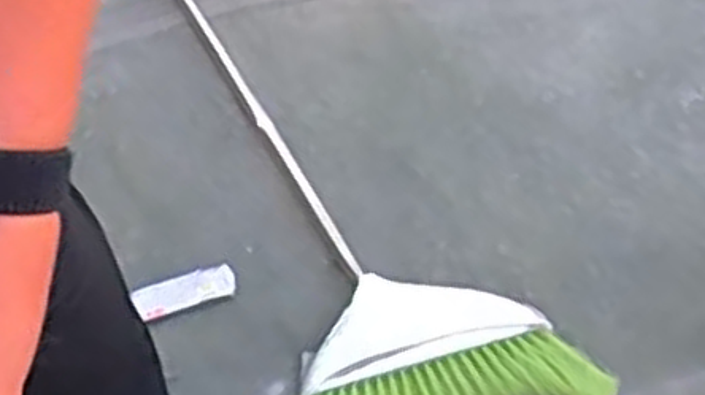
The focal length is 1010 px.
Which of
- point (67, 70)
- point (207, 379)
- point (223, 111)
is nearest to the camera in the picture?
point (67, 70)

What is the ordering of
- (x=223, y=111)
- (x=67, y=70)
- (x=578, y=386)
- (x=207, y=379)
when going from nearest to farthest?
(x=67, y=70) → (x=578, y=386) → (x=207, y=379) → (x=223, y=111)

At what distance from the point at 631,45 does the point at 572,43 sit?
0.073 meters

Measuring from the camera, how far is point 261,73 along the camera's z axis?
47.12 inches

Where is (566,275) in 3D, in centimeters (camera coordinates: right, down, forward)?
(21.5, 7.8, 101.2)

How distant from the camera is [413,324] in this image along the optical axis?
95.8 centimetres

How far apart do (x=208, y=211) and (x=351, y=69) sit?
244 mm

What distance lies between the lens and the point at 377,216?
107.4cm

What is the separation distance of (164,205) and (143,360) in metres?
0.395

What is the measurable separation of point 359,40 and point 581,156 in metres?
0.326

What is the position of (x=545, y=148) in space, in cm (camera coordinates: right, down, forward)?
(21.1, -5.3, 109.6)

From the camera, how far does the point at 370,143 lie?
3.728 ft

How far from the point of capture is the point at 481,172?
3.606ft

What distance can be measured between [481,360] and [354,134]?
1.055ft

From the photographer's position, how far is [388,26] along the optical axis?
49.45 inches

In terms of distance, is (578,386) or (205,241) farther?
(205,241)

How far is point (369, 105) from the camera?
1.171 metres

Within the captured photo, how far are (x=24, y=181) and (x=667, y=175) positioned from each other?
85.3 centimetres

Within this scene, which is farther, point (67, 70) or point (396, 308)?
point (396, 308)

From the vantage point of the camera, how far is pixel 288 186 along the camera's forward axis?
3.665 ft

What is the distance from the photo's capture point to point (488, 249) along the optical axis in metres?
1.035

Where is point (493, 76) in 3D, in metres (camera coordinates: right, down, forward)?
(0.165, -0.142, 1.177)
